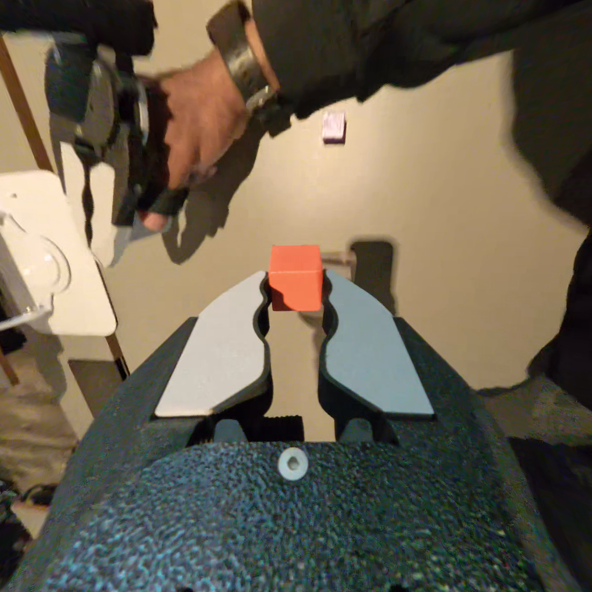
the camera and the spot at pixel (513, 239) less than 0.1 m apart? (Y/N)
N

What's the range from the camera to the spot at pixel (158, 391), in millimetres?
Roughly 68 mm

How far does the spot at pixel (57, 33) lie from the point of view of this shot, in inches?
Roughly 5.0 in

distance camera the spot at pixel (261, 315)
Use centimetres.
Roughly 9.9 cm

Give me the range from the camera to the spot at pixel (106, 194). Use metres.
Roughly 0.177 m

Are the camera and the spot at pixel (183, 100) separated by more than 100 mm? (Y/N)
Y

